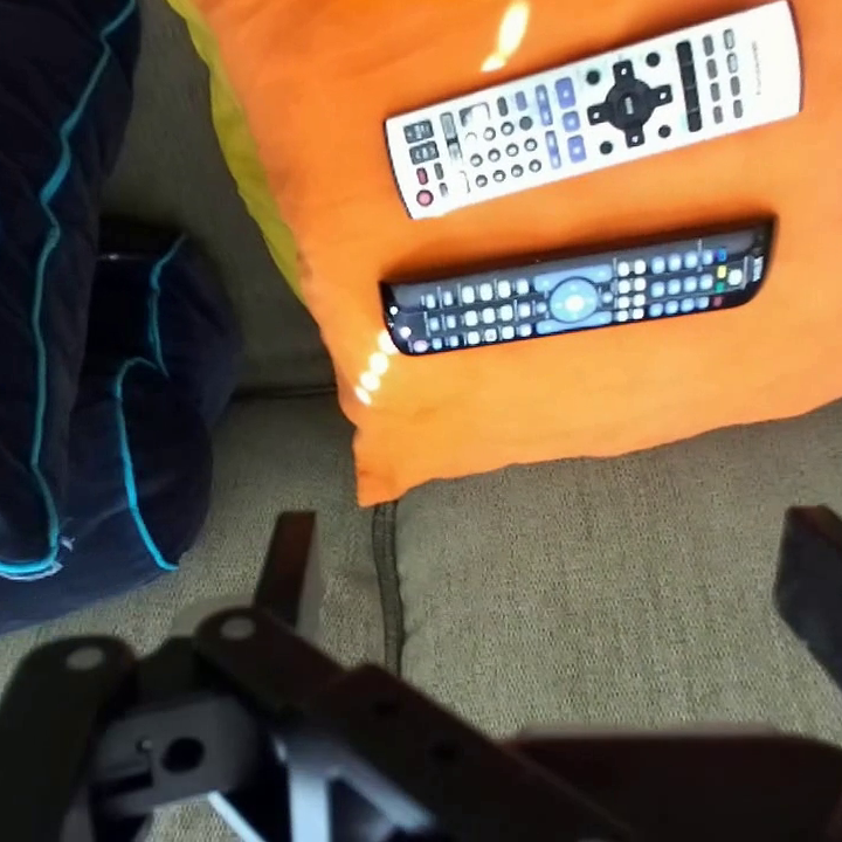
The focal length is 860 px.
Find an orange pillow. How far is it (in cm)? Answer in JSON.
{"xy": [332, 66], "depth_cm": 42.4}
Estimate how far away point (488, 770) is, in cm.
8.1
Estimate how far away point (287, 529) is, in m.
0.15
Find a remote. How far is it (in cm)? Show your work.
Pixel: (701, 83)
Opposite edges: (394, 176), (799, 54)
Span in pixels = sqrt((799 - 394)^2 + (176 - 54)^2) = 423 px
True span ≈ 19.6 cm
Distance = focal length * true span / span in pixels = 860 * 19.6 / 423 = 39.8 cm
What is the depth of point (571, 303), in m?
0.46
